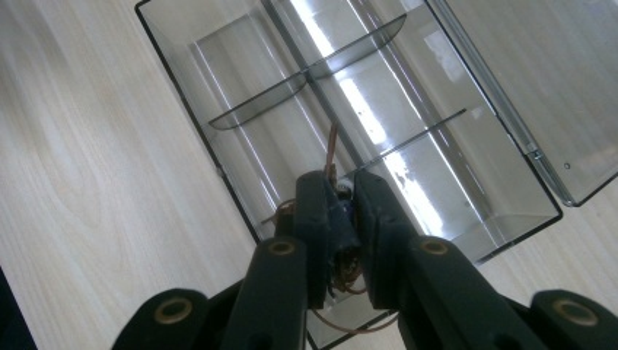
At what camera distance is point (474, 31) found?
0.186 meters

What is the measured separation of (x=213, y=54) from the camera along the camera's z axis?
19.3cm

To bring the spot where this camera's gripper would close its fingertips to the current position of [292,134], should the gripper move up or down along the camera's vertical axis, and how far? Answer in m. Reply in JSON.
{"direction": "up", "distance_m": 0.032}

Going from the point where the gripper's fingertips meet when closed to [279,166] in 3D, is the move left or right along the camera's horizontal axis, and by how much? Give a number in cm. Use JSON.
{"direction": "left", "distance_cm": 2.6}

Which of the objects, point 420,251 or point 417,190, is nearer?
point 420,251

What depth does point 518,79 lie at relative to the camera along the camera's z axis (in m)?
0.184

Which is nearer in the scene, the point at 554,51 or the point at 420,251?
the point at 420,251

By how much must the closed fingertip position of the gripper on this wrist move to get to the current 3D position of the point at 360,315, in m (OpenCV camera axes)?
(0.015, 0.055, 0.030)

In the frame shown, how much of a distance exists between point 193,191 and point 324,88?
99 mm

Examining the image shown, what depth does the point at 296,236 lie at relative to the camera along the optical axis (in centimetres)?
7.9

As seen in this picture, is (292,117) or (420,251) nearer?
(420,251)

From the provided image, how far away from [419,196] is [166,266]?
5.97 inches

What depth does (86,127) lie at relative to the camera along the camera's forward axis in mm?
193

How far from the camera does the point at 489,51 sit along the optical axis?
0.185 metres

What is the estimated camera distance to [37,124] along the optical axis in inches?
7.69

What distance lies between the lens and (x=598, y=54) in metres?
0.183

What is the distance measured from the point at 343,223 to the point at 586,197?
0.164 metres

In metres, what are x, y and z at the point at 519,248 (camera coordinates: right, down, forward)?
(0.120, 0.041, 0.178)

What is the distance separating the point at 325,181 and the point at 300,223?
3.4cm

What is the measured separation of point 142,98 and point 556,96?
246 millimetres

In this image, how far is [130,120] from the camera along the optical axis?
0.631 feet

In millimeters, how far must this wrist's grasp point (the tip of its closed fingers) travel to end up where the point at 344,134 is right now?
80

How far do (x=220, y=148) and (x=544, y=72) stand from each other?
0.641ft

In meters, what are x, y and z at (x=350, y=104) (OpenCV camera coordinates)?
(0.025, -0.042, 0.186)

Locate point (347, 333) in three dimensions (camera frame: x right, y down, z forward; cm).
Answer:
(1.7, 6.6, 13.1)
